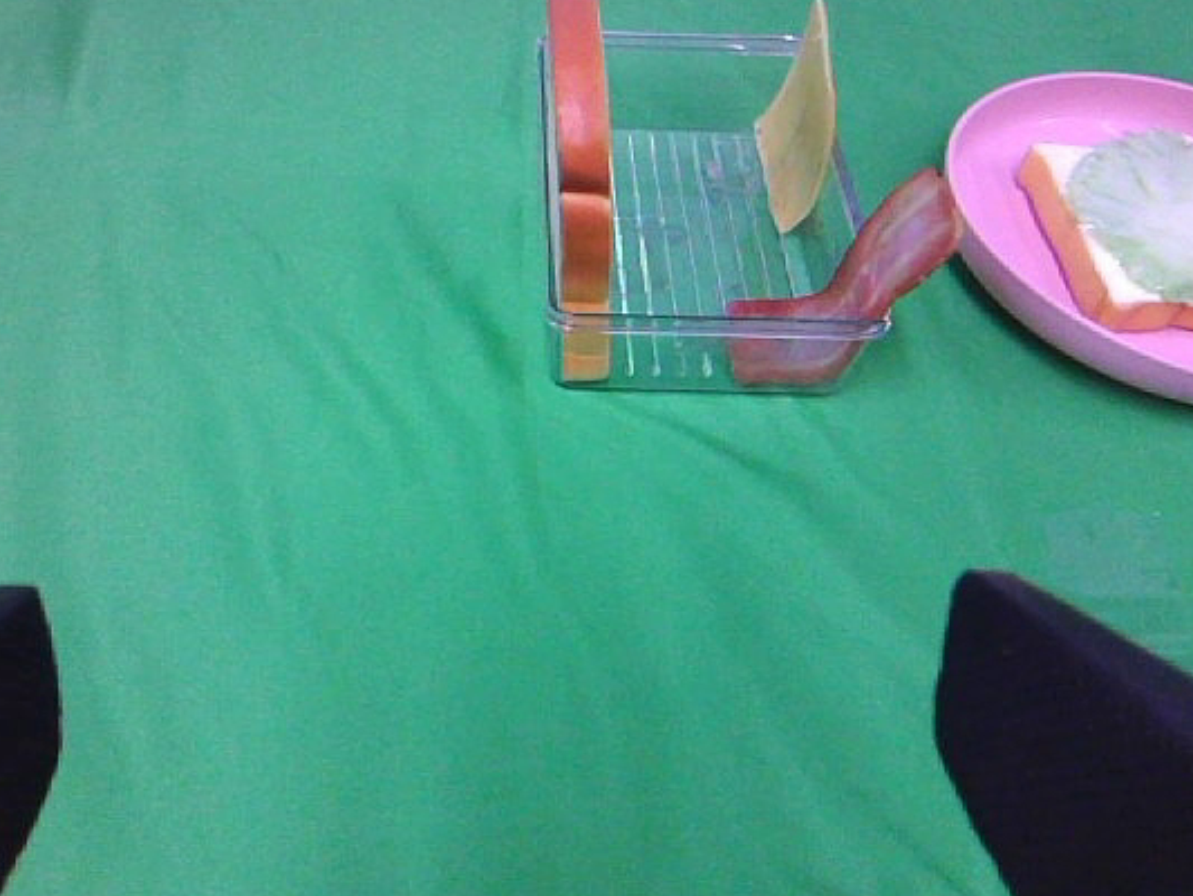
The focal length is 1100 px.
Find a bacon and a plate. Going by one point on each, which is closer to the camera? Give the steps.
Bacon: at (912, 234), depth ≈ 41.6 cm
Plate: at (1086, 106), depth ≈ 57.2 cm
Depths: 41.6 < 57.2
Closer: bacon
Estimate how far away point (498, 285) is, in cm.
49.4
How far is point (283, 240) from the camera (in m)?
0.51
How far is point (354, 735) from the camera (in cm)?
36.0
